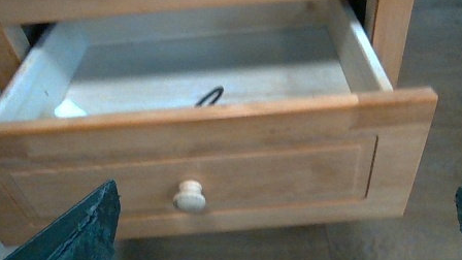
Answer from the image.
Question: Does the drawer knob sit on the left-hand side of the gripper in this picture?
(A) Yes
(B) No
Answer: A

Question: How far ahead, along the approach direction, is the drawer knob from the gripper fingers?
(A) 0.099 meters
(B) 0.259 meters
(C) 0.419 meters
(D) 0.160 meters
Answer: D

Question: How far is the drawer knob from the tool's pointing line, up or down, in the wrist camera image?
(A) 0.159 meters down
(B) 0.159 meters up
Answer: A

